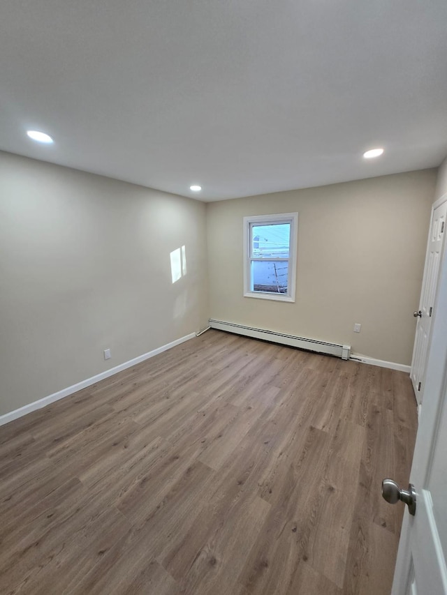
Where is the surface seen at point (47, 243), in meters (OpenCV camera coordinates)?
(-1.75, -0.54, 2.36)

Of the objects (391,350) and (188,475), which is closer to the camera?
(188,475)

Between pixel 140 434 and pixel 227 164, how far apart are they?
2.67 meters

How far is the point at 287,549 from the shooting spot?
1.26 meters

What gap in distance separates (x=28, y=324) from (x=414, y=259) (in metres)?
4.21

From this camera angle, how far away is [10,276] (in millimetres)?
2168

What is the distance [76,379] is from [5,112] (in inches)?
96.8

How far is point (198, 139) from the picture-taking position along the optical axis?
1843mm

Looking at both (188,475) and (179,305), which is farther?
(179,305)

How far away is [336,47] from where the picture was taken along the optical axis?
3.38 ft

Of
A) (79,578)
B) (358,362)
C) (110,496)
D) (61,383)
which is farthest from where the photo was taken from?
(358,362)

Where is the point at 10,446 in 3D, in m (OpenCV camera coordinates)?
(-1.75, 1.23, 1.95)

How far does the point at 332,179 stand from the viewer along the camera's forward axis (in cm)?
296

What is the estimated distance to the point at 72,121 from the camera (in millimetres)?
1581

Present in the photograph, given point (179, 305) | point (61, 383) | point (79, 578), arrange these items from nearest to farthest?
point (79, 578), point (61, 383), point (179, 305)

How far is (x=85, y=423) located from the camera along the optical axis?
86.7 inches

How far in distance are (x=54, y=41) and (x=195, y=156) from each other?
1.30m

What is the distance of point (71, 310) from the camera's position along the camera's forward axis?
262 centimetres

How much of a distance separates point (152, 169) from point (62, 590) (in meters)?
3.07

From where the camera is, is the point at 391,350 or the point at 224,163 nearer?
the point at 224,163

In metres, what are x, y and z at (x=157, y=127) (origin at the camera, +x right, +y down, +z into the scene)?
(-0.46, -1.19, 1.67)

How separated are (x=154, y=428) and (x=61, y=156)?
2614 mm

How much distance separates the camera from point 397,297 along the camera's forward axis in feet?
9.60
